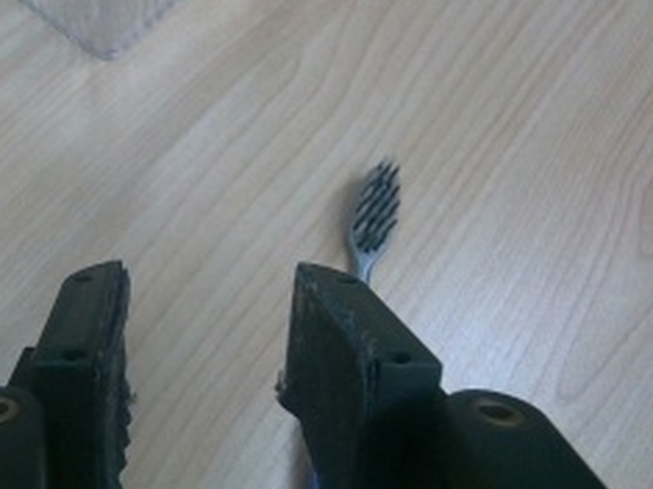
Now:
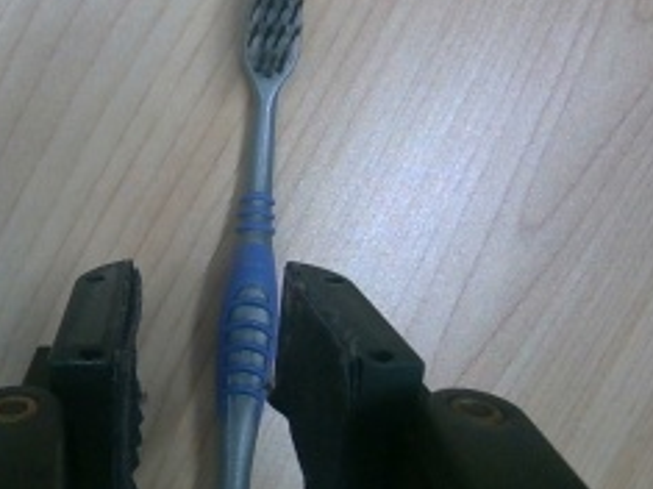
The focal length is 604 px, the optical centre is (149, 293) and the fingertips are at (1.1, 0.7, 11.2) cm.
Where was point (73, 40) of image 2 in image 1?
[222, 206]
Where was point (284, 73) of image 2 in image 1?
[379, 251]
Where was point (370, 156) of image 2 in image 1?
[438, 322]
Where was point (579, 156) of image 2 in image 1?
[603, 348]
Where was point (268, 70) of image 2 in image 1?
[367, 247]
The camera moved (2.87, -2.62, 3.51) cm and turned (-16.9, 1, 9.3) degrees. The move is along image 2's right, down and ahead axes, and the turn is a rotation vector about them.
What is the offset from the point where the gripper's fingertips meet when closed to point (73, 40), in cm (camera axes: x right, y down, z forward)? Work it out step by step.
In image 1: (222, 206)
Lens distortion: small
Without the rotation = (222, 206) rotated by (16.9, -1, -9.3) degrees = (186, 0)
Shift in x = 186 - 73 = 113 px
Pixels from centre = 186 - 149 = 37 px
Depth = (focal length · move right - pixels from centre · move ahead) / shift = (604 · 2.87 - 37 · 3.51) / 113 = (1733.48 - 129.87) / 113 = 1603.61 / 113 = 14.2 cm
Right of the camera = (x - centre x) · depth / focal length = (73 - 149) · 14.2 / 604 = -1.8 cm
Down from the camera = (y - centre y) · depth / focal length = (40 - 293) · 14.2 / 604 = -5.9 cm
From the fingertips = (right, down, depth) - fingertips = (-1.8, -5.9, 14.2) - (1.1, 0.7, 11.2) = (-2.9, -6.6, 3.0) cm
Between the fingers? no
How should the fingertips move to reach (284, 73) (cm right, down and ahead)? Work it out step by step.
In image 1: (379, 251)
Lens distortion: small
Without the rotation = (379, 251) rotated by (16.9, -1, -9.3) degrees = (359, 24)
Shift in x = 359 - 284 = 75 px
Pixels from centre = 359 - 149 = 210 px
Depth = (focal length · move right - pixels from centre · move ahead) / shift = (604 · 2.87 - 210 · 3.51) / 75 = (1733.48 - 737.1) / 75 = 996.38 / 75 = 13.3 cm
Right of the camera = (x - centre x) · depth / focal length = (284 - 149) · 13.3 / 604 = 3.0 cm
Down from the camera = (y - centre y) · depth / focal length = (73 - 293) · 13.3 / 604 = -4.8 cm
From the fingertips = (right, down, depth) - fingertips = (3.0, -4.8, 13.3) - (1.1, 0.7, 11.2) = (1.9, -5.5, 2.1) cm
Between the fingers? no
